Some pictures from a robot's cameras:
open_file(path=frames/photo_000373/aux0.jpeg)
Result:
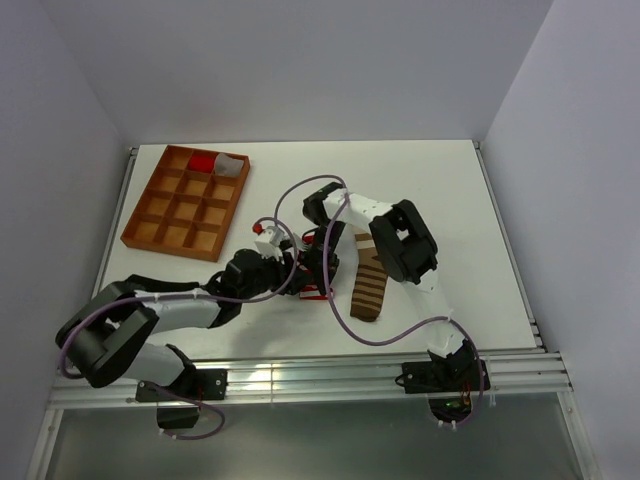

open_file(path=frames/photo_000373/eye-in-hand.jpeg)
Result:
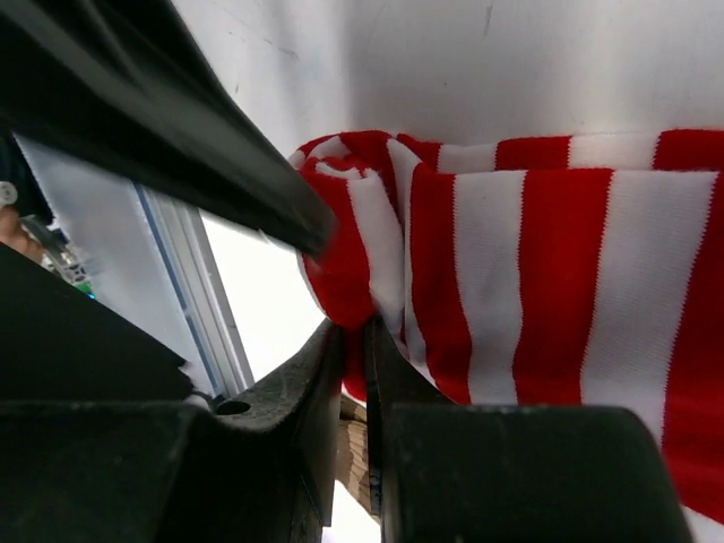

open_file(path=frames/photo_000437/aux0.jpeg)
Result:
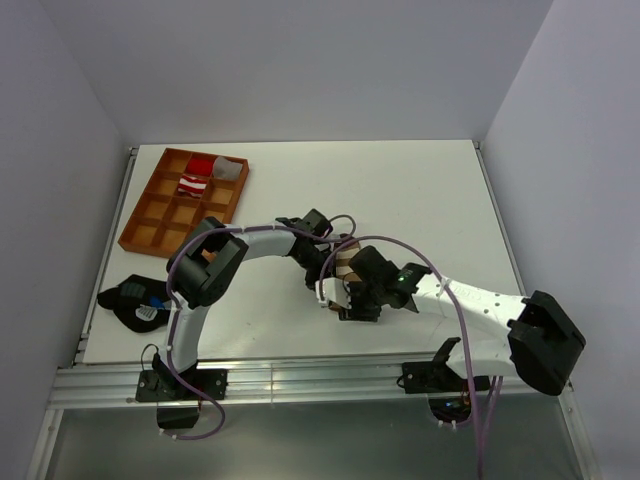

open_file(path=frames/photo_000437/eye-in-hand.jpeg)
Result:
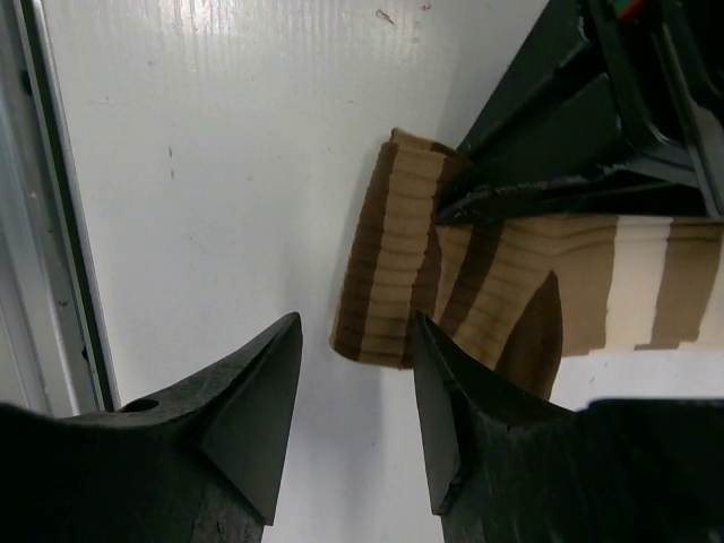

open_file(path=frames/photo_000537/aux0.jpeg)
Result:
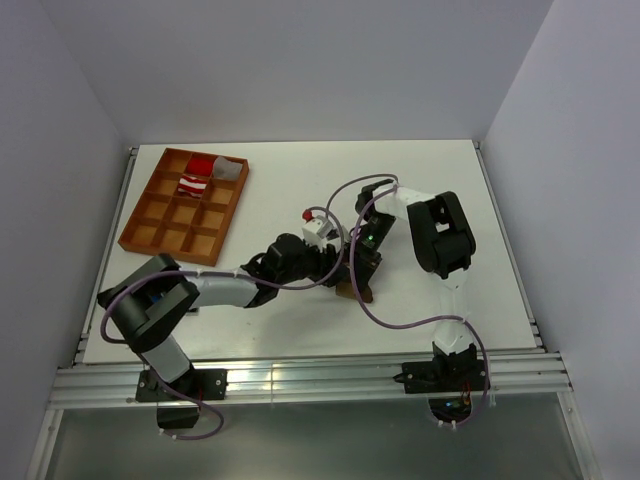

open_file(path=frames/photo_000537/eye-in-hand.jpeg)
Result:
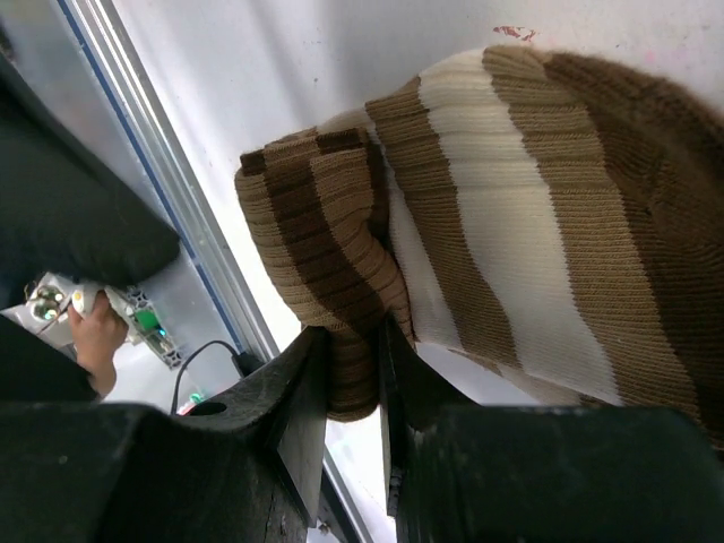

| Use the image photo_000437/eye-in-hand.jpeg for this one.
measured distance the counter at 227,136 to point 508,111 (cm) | 9.6 |
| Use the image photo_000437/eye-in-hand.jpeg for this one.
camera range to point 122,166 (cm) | 15.7 |
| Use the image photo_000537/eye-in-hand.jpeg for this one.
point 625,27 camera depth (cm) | 7.1 |
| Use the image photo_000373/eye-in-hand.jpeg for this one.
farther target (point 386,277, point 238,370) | point 238,370 |
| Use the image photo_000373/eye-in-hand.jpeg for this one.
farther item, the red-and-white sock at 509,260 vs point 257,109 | point 257,109 |
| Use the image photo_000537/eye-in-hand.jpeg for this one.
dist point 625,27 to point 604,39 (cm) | 0.3 |
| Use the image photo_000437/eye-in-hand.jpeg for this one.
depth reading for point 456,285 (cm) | 18.4 |
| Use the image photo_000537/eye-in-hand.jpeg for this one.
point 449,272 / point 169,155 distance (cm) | 22.5 |
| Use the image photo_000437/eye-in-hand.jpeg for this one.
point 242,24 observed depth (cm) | 14.6 |
